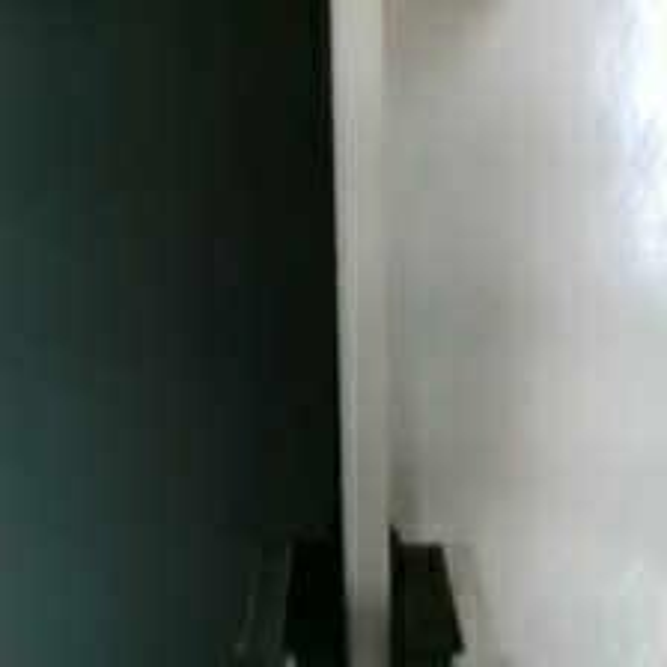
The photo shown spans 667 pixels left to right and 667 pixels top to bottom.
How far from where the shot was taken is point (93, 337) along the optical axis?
0.435 feet

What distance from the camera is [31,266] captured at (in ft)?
0.436

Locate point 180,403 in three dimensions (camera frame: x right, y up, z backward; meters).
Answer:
(-0.044, -0.012, -0.132)

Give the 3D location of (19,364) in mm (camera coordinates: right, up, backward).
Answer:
(-92, -6, -136)

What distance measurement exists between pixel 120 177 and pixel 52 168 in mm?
20

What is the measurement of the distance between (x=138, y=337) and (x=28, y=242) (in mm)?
35

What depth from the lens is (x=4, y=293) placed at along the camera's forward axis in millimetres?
135

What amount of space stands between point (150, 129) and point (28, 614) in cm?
9.3

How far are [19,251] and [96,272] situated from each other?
0.077 ft

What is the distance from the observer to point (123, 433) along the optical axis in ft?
0.440

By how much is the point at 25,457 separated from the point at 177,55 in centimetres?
8.1

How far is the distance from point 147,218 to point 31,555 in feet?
0.229

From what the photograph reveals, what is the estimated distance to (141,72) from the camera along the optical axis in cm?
12.4

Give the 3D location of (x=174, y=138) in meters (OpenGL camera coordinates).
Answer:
(-0.043, 0.028, -0.125)

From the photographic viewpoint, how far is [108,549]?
5.44 inches

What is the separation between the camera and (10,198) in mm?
132

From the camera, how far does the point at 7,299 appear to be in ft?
0.442

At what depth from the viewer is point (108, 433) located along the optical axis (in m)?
0.135
